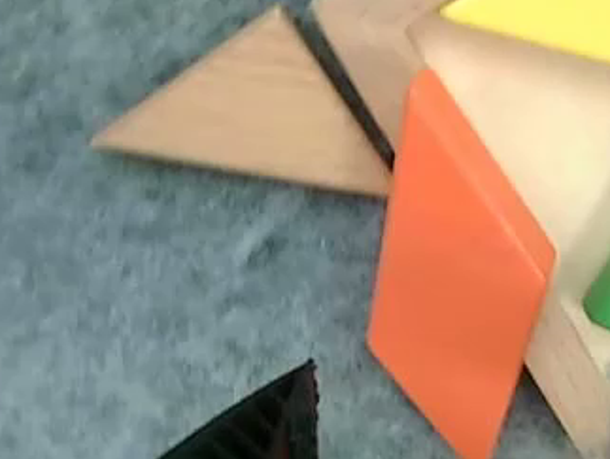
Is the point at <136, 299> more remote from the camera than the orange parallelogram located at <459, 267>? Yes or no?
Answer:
yes
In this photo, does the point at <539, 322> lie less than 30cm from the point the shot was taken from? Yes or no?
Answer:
yes
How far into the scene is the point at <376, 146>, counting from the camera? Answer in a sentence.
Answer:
From where the picture was taken, the point at <376, 146> is about 0.134m away.
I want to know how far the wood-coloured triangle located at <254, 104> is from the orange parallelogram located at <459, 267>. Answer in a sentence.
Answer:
The straight-line distance between the wood-coloured triangle located at <254, 104> and the orange parallelogram located at <459, 267> is 0.039m.
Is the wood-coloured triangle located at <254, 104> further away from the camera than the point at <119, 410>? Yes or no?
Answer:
no
